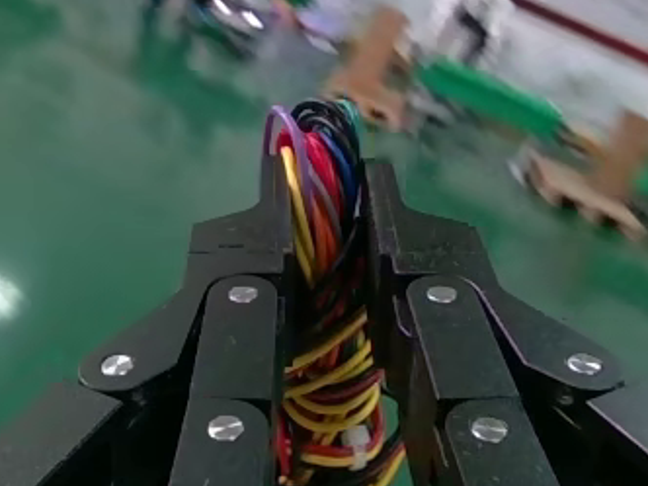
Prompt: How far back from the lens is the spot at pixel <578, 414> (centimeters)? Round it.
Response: 10 centimeters.

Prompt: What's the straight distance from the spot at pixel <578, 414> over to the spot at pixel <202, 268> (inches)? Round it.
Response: 2 inches.

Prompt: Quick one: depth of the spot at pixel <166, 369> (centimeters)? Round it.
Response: 10 centimeters.

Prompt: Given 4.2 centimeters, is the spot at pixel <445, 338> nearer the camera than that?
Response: No.

